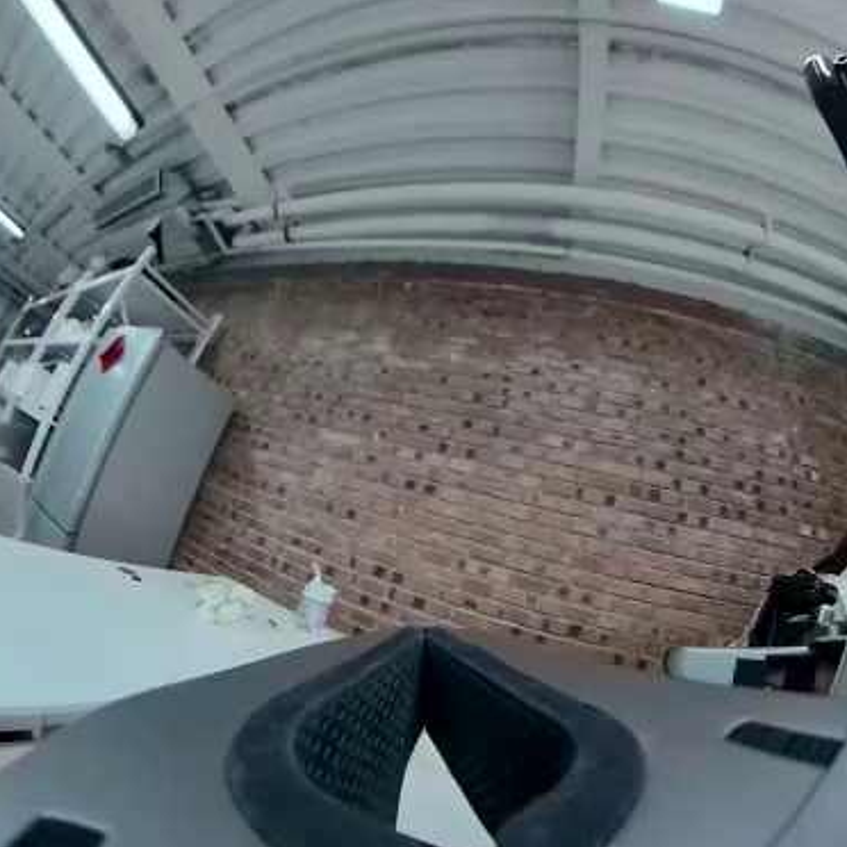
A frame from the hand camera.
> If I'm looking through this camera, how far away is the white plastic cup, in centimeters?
96.8 cm
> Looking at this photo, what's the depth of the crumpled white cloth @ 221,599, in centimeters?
75.8 cm
